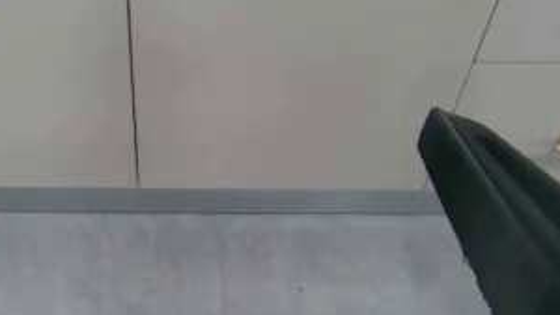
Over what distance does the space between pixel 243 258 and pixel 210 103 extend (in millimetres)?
290

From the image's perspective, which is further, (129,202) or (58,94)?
(129,202)

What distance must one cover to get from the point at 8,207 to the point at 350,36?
0.629 m

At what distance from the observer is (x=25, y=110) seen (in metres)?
0.779

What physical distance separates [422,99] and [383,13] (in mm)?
153

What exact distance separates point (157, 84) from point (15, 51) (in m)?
0.186

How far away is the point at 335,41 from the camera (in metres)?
0.768

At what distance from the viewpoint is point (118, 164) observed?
87.7 centimetres

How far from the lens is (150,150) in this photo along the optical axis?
863 mm

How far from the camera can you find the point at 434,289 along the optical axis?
984mm

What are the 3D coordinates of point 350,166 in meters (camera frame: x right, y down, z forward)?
(0.098, 0.014, 0.933)

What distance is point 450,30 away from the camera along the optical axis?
77.8 cm

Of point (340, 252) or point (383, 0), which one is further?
point (340, 252)

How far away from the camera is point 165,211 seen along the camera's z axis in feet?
3.343

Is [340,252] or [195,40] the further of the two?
[340,252]

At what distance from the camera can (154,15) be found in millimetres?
706

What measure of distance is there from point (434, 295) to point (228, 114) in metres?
0.428

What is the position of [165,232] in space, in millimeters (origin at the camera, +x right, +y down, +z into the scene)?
(-192, 125, 997)

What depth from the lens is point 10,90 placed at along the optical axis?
753 millimetres

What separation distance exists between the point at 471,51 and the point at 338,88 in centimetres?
16.3

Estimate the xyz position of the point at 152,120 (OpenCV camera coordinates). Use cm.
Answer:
(-17.7, -5.2, 82.2)
